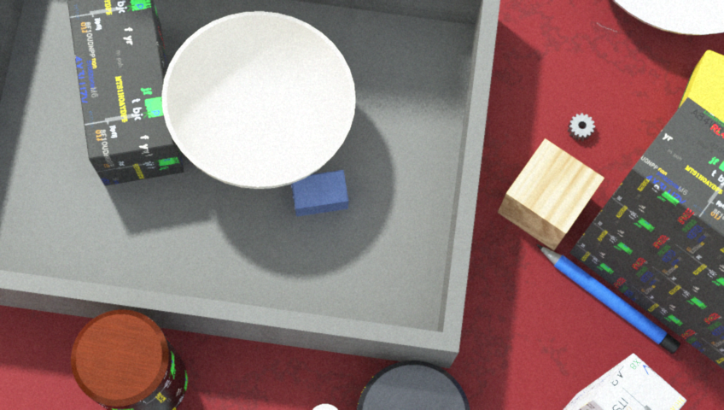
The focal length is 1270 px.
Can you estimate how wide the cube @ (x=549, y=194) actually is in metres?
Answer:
about 0.053 meters
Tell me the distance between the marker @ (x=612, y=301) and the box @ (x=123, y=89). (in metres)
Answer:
about 0.410 meters
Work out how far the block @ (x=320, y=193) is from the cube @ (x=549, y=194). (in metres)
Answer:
about 0.176 meters
